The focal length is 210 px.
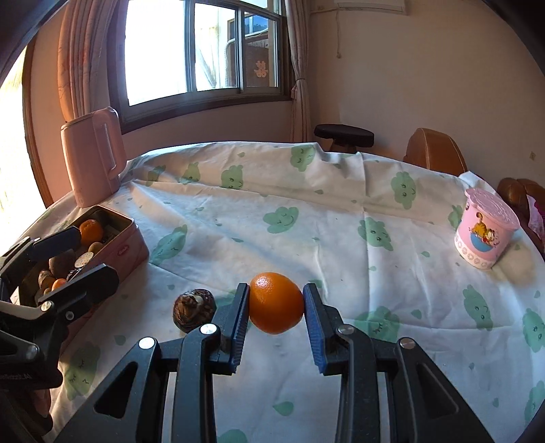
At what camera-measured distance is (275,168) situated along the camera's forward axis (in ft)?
1.099

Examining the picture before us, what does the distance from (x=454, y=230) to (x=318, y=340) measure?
32.6 cm

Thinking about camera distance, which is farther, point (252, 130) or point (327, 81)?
point (327, 81)

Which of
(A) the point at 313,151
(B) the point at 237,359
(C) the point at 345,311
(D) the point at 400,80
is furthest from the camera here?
(D) the point at 400,80

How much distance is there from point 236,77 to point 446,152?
1.707 metres

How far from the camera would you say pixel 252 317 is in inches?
4.39

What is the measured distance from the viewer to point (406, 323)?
0.478ft

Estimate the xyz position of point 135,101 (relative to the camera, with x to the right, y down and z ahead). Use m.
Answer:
(-0.858, -0.818, 0.871)

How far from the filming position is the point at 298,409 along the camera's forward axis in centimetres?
10.4

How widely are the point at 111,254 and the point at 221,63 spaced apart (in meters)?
1.806

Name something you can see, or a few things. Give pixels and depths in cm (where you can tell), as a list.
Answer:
- pink lidded cartoon cup (484, 232)
- cloth-covered table (307, 211): 29.2 cm
- orange (276, 302): 10.7 cm
- tin (126, 249): 19.2 cm

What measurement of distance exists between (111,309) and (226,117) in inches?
64.21

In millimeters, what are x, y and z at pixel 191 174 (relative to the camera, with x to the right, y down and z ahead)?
(-162, -118, 372)

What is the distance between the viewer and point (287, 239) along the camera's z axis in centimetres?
24.3

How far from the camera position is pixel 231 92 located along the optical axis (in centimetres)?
143.2

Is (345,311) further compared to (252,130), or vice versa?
(252,130)

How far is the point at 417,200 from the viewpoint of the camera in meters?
0.271

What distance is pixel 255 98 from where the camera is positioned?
5.184ft
